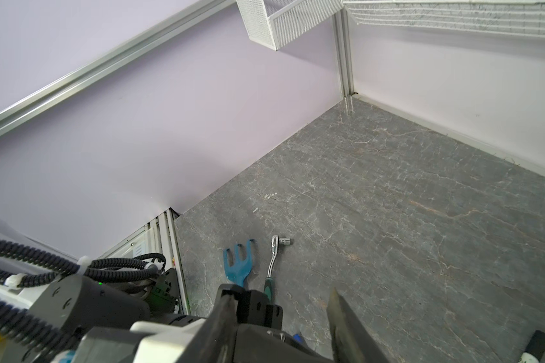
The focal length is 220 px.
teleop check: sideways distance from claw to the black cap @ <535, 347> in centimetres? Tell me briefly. My estimate is 32 centimetres to the right.
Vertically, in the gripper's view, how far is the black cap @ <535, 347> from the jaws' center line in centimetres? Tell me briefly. 21 centimetres down.
